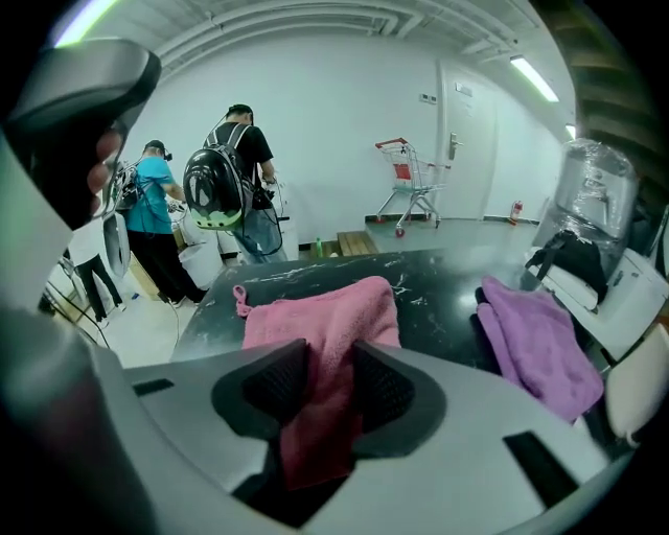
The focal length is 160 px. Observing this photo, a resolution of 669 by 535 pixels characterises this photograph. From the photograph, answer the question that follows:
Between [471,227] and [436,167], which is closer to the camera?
[436,167]

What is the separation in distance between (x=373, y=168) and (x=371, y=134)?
1.196 feet

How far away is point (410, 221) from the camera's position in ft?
6.135

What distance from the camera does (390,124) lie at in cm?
127.5

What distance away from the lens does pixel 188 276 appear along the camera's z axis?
1.187 meters

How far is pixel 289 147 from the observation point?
1.358 meters

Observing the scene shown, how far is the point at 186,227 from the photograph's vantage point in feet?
4.370

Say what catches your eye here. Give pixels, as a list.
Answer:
- pink cloth [323,315]

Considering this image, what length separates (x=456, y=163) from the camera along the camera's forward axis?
4.887ft

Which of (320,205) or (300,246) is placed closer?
(320,205)

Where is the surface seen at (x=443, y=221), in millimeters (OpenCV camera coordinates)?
(1519, -580, 1864)

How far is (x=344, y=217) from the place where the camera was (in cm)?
183.3

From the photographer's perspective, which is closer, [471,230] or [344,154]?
[344,154]

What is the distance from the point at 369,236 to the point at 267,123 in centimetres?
161.4

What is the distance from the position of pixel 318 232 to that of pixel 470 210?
2.279 meters

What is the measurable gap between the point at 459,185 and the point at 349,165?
1518 mm

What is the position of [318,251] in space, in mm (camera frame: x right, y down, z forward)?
(-151, -129, 1672)

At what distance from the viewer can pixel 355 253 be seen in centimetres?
153.6
